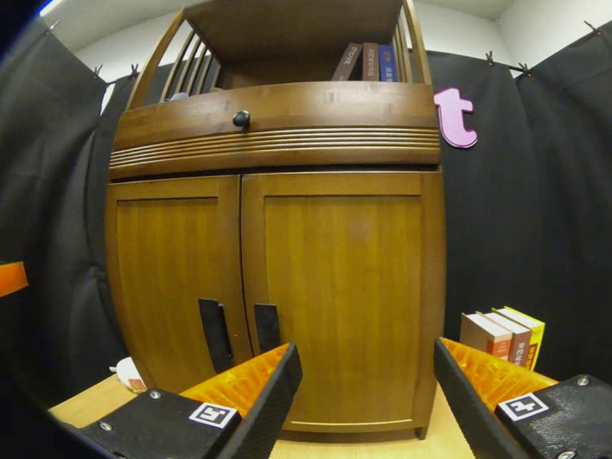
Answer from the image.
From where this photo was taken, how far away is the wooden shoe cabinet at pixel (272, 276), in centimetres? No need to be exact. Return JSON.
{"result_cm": 38}
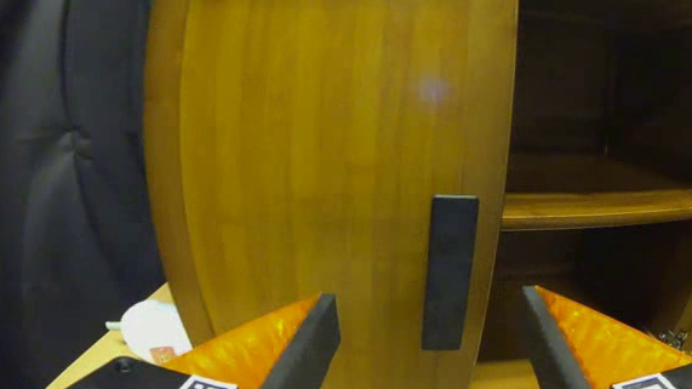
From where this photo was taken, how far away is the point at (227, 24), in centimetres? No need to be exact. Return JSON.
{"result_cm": 24}
